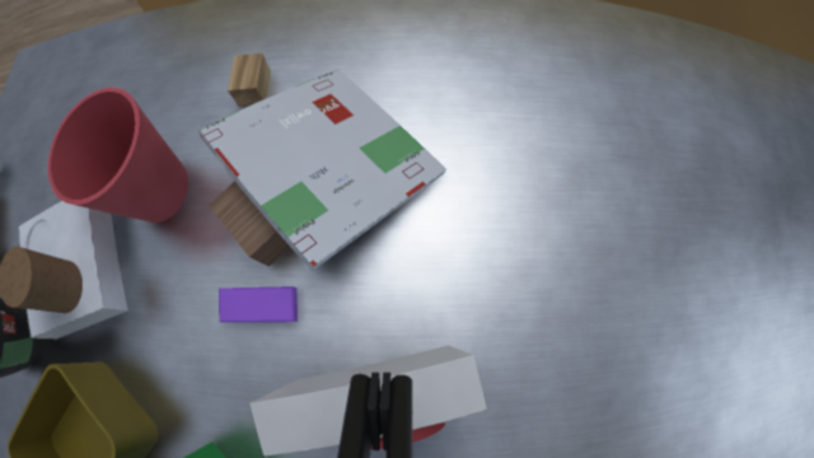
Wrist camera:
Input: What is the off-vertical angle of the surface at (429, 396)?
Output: About 90°.
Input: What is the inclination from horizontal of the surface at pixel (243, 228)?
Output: About 0°.
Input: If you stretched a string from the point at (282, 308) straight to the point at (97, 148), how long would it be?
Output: About 178mm.
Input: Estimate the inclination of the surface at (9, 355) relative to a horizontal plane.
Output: About 81°.
